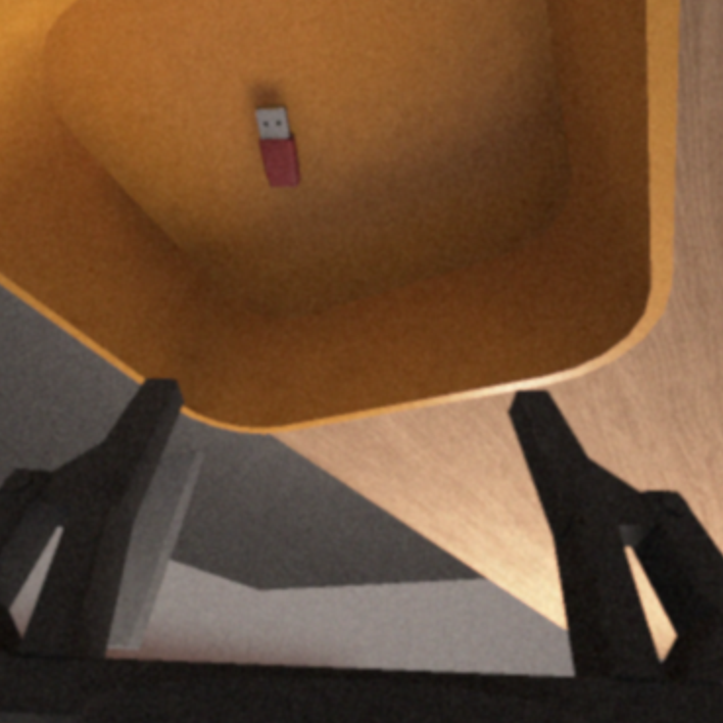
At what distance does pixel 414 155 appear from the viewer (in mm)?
162

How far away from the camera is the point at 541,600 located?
0.838m

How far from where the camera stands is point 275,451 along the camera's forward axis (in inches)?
96.41

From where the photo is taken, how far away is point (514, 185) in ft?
0.565

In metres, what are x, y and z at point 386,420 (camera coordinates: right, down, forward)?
(0.019, 0.040, 0.354)

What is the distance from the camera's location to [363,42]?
12.8 centimetres

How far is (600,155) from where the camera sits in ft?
0.402

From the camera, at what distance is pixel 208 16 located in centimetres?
12.2

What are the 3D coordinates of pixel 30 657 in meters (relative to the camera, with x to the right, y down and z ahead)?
(-0.049, 0.041, 0.067)

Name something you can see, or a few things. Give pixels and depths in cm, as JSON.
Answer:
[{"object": "USB stick", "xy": [277, 145], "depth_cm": 15.2}]

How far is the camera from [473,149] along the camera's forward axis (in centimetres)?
16.0
